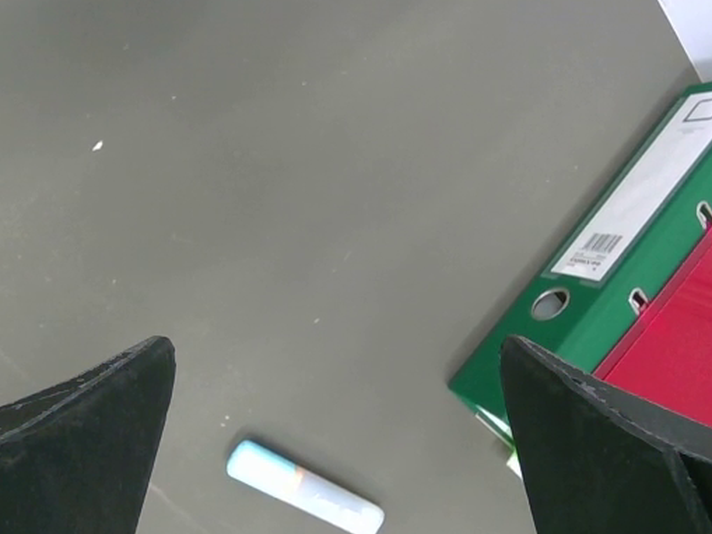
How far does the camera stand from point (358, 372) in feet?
1.231

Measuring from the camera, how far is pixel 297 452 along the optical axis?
364 millimetres

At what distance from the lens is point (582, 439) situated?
99 millimetres

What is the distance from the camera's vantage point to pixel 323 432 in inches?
14.55

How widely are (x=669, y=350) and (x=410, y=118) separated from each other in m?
0.237

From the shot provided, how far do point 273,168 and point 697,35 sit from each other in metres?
0.363

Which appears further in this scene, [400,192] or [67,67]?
[400,192]

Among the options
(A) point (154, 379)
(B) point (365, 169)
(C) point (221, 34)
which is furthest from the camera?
(B) point (365, 169)

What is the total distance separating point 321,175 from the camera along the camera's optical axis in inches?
14.05

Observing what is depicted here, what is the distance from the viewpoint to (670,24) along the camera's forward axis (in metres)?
0.449

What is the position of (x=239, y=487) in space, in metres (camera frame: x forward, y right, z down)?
(0.352, -0.075, 0.143)

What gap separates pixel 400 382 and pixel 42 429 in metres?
0.318

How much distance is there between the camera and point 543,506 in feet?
0.388

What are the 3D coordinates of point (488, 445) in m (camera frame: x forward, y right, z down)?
(0.416, 0.101, 0.136)

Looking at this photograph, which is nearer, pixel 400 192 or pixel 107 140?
pixel 107 140

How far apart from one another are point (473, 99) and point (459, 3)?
0.066 m

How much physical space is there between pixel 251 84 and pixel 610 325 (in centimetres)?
27.4

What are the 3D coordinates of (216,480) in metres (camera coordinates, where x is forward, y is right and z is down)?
(0.347, -0.090, 0.137)

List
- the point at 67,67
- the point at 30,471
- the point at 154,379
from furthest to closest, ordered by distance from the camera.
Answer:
the point at 67,67 > the point at 154,379 > the point at 30,471

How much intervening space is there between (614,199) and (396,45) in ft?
0.646

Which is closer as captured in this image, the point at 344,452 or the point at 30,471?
the point at 30,471

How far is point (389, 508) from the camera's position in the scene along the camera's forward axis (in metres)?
0.391

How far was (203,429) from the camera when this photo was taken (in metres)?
0.342
